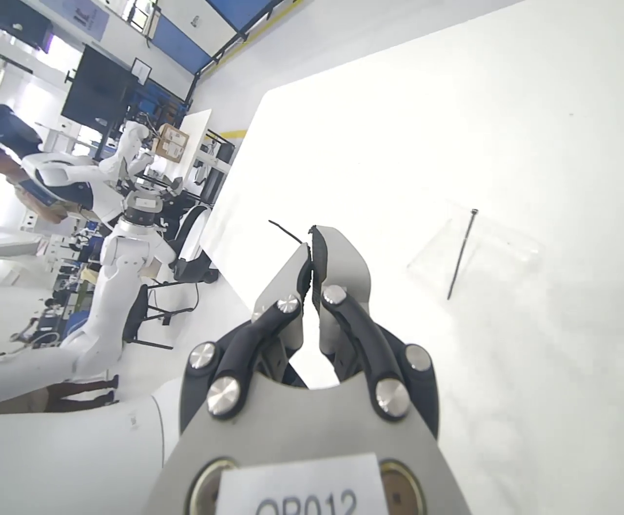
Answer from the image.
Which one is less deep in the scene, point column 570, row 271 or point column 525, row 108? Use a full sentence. Of point column 570, row 271 and point column 525, row 108, nearest the camera position is point column 570, row 271.
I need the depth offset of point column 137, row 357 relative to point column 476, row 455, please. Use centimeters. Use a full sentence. The depth of point column 137, row 357 exceeds that of point column 476, row 455 by 322.7 centimetres.
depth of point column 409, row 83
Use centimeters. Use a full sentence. Along the camera's viewing axis, point column 409, row 83 is 35.5 centimetres out.
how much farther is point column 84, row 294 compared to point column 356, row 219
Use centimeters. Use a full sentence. Along the optical axis, point column 84, row 294 is offset behind point column 356, row 219 by 336.6 centimetres.
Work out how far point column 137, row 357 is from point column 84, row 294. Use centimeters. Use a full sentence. The actual distance between point column 137, row 357 and point column 84, row 294 is close to 152.8 centimetres.
